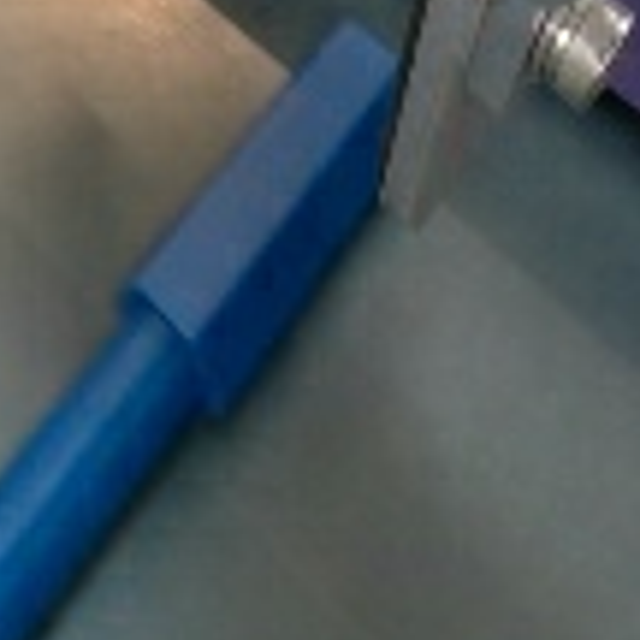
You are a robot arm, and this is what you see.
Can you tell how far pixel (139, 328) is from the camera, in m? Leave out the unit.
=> 0.138
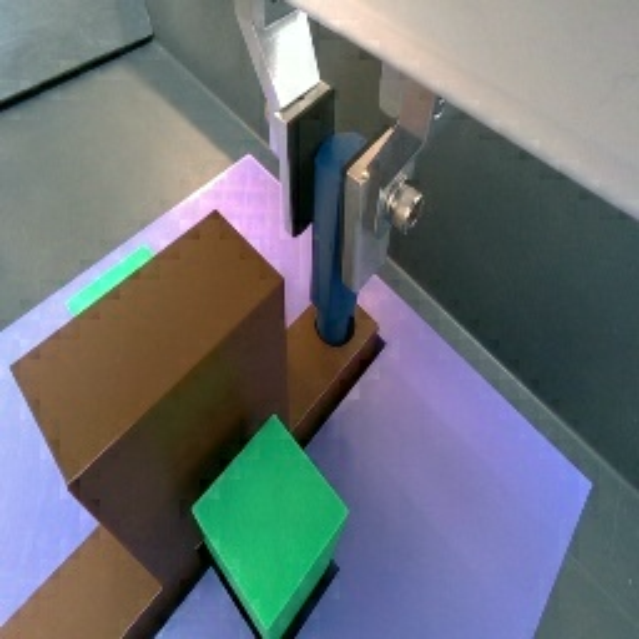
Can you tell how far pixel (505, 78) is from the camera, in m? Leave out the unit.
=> 0.063
